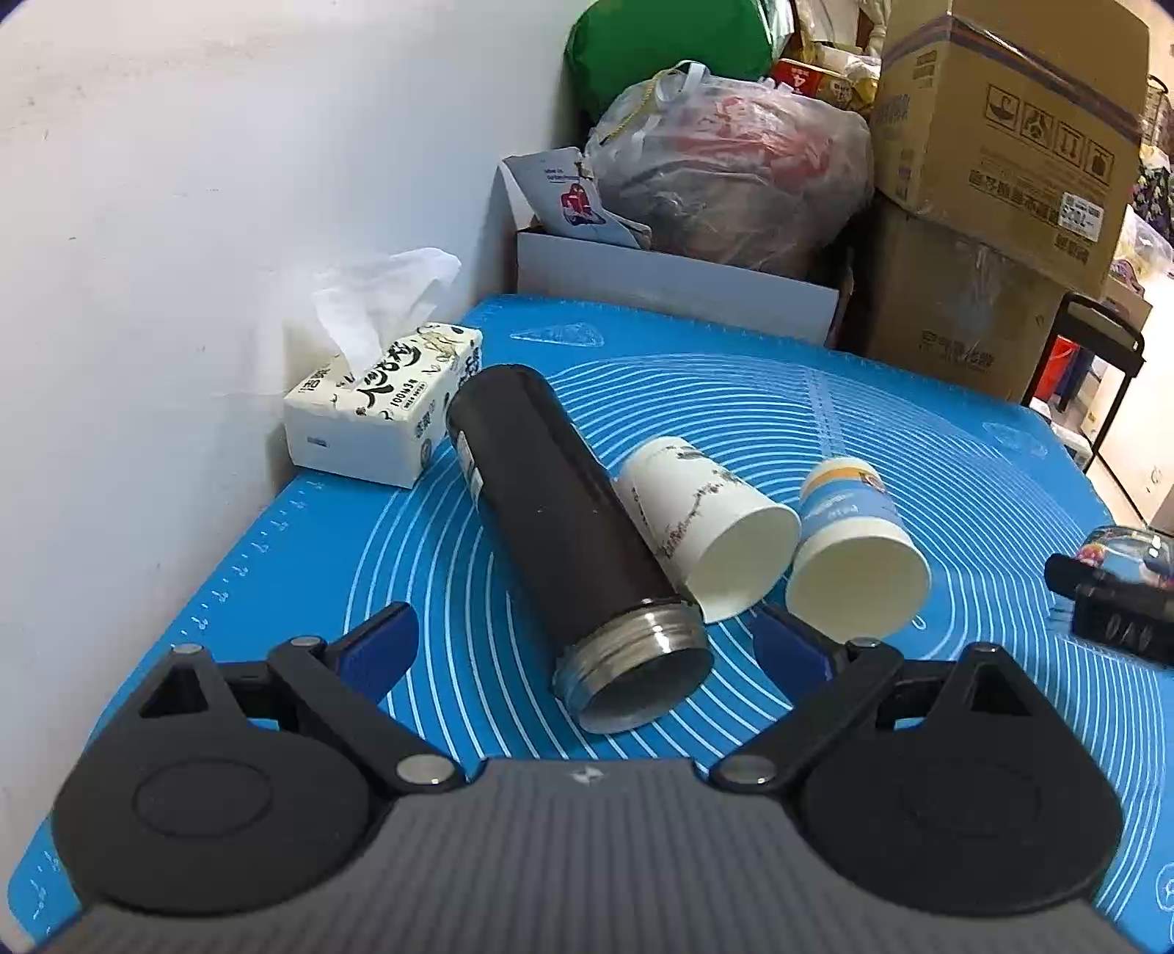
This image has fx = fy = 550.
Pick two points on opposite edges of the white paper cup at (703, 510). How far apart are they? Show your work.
Physical span ≈ 9.8 cm
Endpoints: (646, 442), (769, 589)
Span in pixels = √((769 − 646)² + (589 − 442)²) = 192 px
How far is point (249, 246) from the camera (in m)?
0.247
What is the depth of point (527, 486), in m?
0.239
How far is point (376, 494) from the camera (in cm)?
31.4
